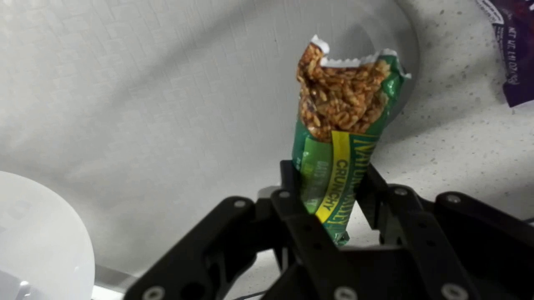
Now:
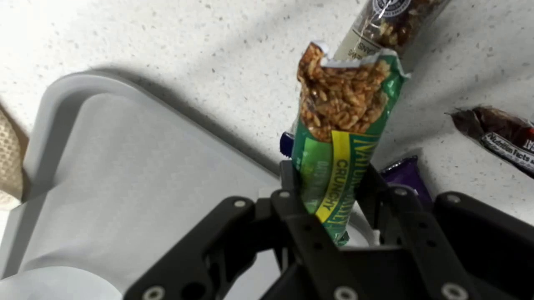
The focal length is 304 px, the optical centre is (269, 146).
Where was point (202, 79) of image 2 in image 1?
out of view
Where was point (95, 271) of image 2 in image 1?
[25, 173]
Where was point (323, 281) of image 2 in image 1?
on the gripper
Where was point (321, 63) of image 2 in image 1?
moved
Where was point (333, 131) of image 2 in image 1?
moved
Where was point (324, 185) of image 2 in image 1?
moved
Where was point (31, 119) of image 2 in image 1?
out of view
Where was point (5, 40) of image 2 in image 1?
out of view
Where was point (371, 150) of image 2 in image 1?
on the gripper
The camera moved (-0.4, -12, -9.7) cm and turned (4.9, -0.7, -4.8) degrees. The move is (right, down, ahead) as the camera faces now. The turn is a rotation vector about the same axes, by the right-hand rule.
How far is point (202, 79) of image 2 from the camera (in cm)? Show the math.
Match in image 1: out of view, so can't triangulate
Estimated depth: about 21.4 cm
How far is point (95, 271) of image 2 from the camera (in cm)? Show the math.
Match in image 1: (25, 173)
Lens distortion: small
Corrected for the turn = (25, 173) rotated by (-4.9, 0.7, 4.8) degrees = (27, 179)
Parallax in y = 179 - 271 = -92 px
Pixels from centre = 179 - 146 = 33 px
Depth = (focal length * move down - pixels from centre * move ahead) / parallax = (304 * (-12) - 33 * (-9.7)) / (-92) = (-3648 - (-320.1)) / (-92) = -3327.9 / (-92) = 36.2 cm
